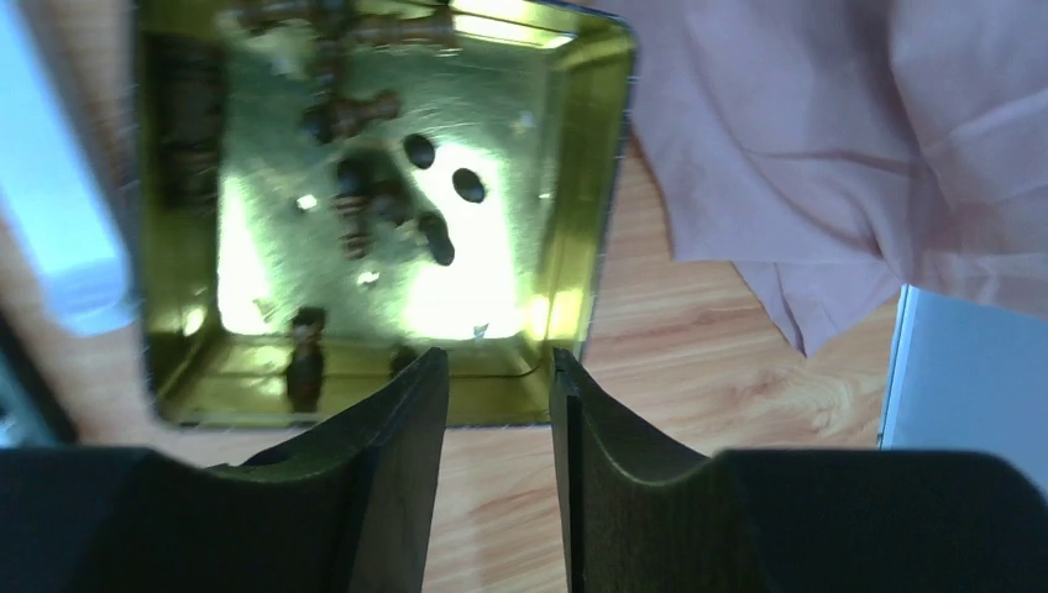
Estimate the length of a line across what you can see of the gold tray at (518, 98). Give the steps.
True size ≈ 17.2 cm
Edge pixels: (140, 213), (607, 213)
Size in the image = 607 - 140 = 467 px
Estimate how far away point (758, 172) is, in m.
0.251
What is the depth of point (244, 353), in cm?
24.2
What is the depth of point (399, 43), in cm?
22.1
